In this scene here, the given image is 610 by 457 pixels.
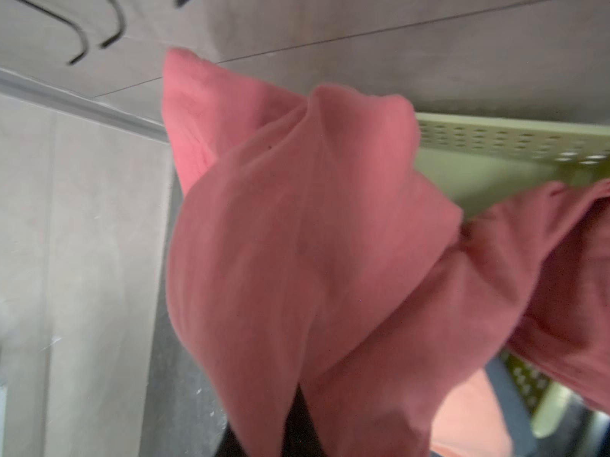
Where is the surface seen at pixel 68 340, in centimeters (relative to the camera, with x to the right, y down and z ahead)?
(-52.1, 23.1, 49.8)

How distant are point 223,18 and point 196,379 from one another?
0.606 metres

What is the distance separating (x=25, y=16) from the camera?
7.83 inches

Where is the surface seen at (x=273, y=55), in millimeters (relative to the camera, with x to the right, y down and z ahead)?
(-29, -141, 219)

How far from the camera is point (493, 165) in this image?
0.289 m

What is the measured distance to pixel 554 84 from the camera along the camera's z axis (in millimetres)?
200

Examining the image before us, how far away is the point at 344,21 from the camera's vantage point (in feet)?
0.558

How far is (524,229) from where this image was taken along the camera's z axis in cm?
19.3

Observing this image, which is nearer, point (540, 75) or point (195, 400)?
point (540, 75)

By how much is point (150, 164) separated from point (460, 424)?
67.5 centimetres

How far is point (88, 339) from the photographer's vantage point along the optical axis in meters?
0.532

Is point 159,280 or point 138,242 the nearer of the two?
point 138,242

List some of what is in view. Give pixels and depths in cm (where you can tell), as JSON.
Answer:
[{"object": "pale green perforated plastic basket", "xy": [516, 138], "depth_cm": 23.3}, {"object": "coral-red t-shirt", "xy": [299, 257]}]

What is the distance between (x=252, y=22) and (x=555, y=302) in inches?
11.32

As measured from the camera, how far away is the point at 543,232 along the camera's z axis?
19.3cm

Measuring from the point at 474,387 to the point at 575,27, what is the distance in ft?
0.707

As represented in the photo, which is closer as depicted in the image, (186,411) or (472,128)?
(472,128)

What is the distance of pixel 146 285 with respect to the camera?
2.055 feet
